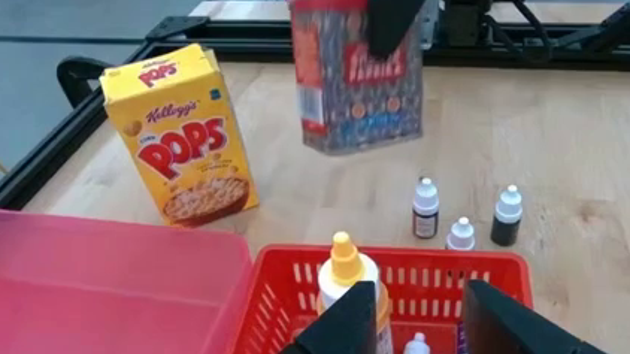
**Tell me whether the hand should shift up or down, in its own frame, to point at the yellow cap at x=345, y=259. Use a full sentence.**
In the gripper frame, the vertical direction toward the yellow cap at x=345, y=259 is down.

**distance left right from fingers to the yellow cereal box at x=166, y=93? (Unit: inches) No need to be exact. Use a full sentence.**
With respect to the gripper tips, the lateral displacement of the yellow cereal box at x=166, y=93 is 5in to the left.

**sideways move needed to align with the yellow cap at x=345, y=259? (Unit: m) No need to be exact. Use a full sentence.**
Centering the tool tip on the yellow cap at x=345, y=259 calls for a sideways translation of 0.02m to the left.

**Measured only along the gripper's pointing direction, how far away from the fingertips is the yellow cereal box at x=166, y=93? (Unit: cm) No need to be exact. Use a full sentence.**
Depth-wise, along the approach, the yellow cereal box at x=166, y=93 lies in front of the fingers by 21cm.

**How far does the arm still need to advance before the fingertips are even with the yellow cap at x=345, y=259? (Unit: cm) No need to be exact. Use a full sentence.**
The fingertips would come level with the yellow cap at x=345, y=259 after a forward move of 9cm.

